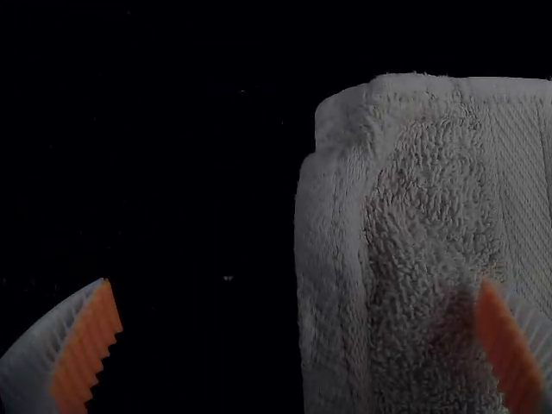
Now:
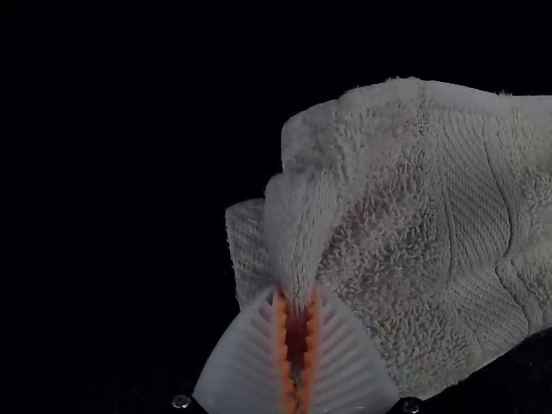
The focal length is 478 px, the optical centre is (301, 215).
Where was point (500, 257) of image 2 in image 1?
out of view
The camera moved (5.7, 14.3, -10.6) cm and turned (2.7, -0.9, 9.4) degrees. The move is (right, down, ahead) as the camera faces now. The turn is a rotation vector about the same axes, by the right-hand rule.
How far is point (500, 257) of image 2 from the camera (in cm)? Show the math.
Match in image 1: out of view, so can't triangulate
Depth: about 16.0 cm
